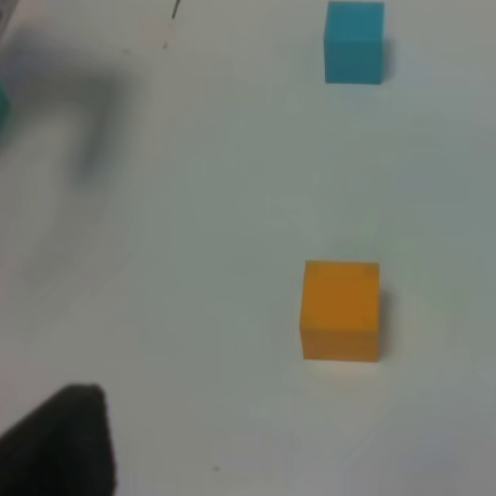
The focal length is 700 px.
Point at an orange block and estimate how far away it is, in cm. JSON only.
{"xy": [339, 316], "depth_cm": 35.5}
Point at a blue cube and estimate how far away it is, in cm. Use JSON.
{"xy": [354, 25], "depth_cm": 48.8}
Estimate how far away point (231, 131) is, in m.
0.48
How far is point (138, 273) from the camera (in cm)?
41.7
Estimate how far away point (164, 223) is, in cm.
43.9
